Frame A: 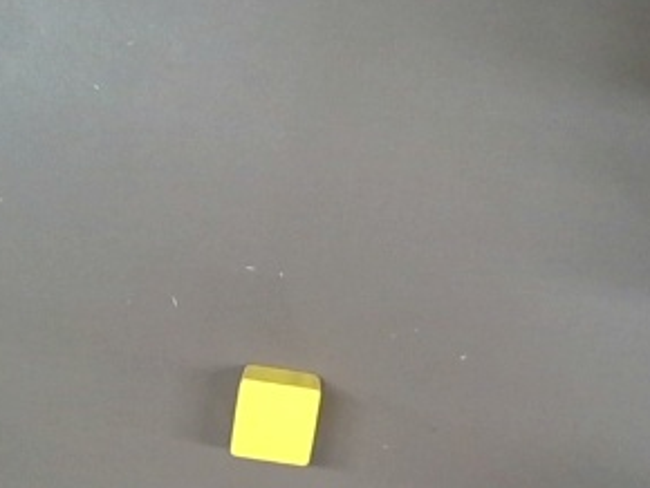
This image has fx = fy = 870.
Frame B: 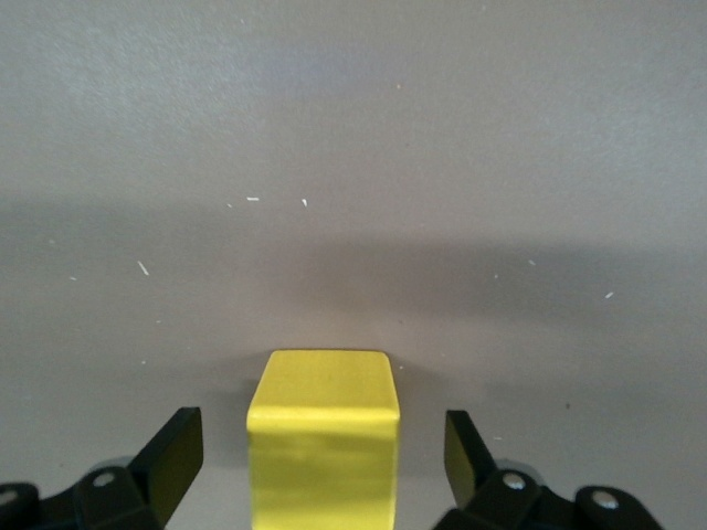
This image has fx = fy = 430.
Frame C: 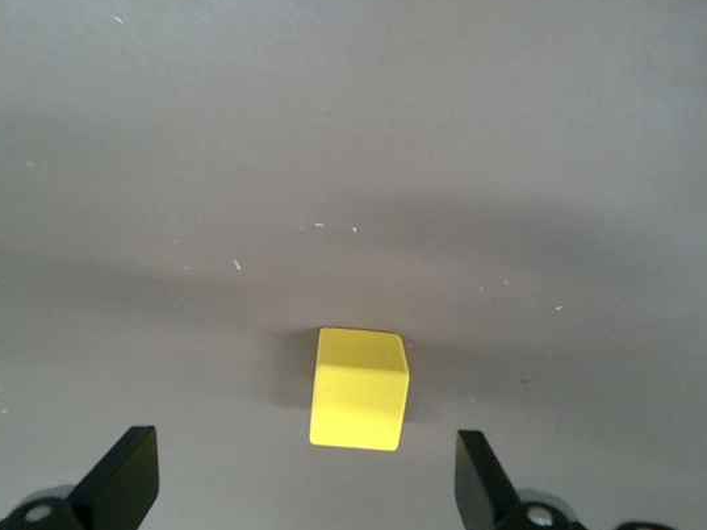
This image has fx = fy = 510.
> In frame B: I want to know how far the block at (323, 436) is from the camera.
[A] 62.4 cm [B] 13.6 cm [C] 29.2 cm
[B] 13.6 cm
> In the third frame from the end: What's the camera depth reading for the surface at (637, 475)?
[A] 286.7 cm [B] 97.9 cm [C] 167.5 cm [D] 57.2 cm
[D] 57.2 cm
